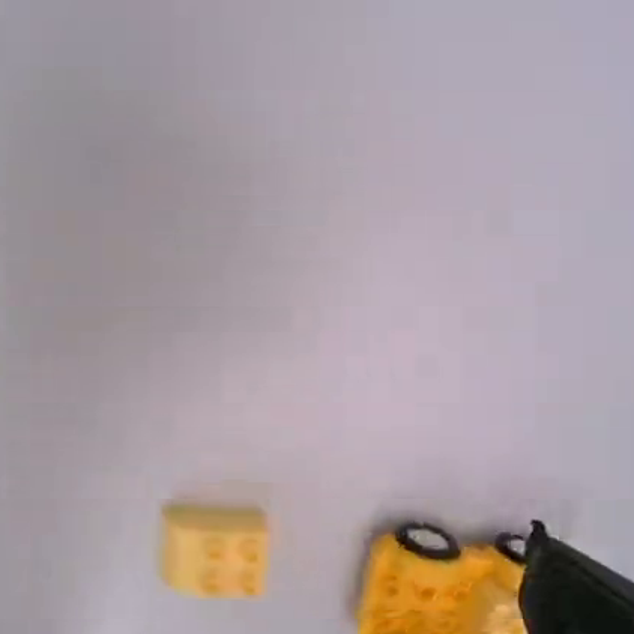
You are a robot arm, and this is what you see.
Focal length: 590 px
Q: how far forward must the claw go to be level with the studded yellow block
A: 4.8 inches
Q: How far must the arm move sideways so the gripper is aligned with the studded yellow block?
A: 0.4 inches left
